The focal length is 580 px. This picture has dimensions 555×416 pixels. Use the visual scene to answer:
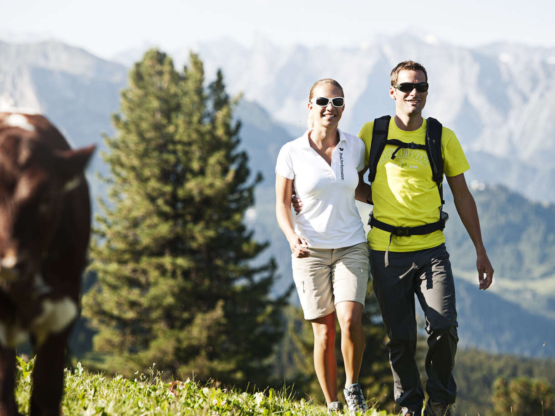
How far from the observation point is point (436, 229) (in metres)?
5.64

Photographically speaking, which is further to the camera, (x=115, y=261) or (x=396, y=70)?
(x=115, y=261)

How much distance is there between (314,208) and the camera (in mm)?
5463

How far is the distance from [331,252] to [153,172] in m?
26.1

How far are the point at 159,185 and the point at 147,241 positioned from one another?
9.85 ft

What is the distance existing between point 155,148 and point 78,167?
30.5m

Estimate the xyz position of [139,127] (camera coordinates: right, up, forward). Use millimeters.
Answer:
(-7872, 4567, 32813)

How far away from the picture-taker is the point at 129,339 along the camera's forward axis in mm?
29032

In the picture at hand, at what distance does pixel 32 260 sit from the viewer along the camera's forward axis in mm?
2599

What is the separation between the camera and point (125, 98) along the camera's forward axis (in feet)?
114

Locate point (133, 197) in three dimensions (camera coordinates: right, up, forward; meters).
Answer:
(-7.56, 0.55, 30.17)

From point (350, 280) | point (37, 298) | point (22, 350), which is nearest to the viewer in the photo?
point (37, 298)

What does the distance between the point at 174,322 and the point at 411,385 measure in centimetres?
2433

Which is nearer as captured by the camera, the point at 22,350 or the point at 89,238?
the point at 89,238

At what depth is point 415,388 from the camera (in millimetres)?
5762

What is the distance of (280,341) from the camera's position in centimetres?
3063

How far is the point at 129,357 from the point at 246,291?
6.62 m

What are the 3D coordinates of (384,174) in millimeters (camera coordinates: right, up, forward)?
(1049, 331, 5696)

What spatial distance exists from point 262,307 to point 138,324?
6389 millimetres

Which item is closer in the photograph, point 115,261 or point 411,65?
point 411,65

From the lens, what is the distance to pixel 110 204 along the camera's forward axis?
36696mm

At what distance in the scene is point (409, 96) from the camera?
5664 mm

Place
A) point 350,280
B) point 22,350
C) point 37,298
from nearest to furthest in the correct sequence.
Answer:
point 37,298
point 350,280
point 22,350
